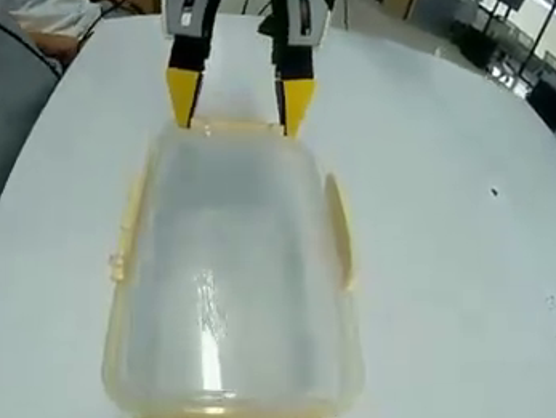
Input: How much farther than the surface at (106, 309) is the surface at (383, 181) from the camera? Report lengths in centimetres. A rough figure will do. Use a full sentence.
Output: Behind the surface at (106, 309), at a greater camera distance, sits the surface at (383, 181), by 15cm.
Input: Report the depth difference of the surface at (15, 58) with respect to the surface at (82, 225). Report lengths in centimetres. A rough figure will do. Use a full sentence.
Output: The front-to-back separation from the surface at (82, 225) back to the surface at (15, 58) is 6cm.
Input: In terms of depth, which comes first from the camera: the surface at (258, 252) or the surface at (419, 5)? Use a full sentence.
Output: Comparing the surface at (258, 252) with the surface at (419, 5), the nearer to the camera is the surface at (258, 252).
Input: How far is the surface at (419, 5) to the surface at (15, 58)? Report lengths in centimetres. A rough figure will do. Use a full sentence.
Output: The Euclidean distance from the surface at (419, 5) to the surface at (15, 58) measures 488cm.
Input: What's the range from the camera to the surface at (167, 10)? Report lengths in centimetres. A rough figure will do. Use a full sentence.
Output: The distance between the lens and the surface at (167, 10) is 18cm.
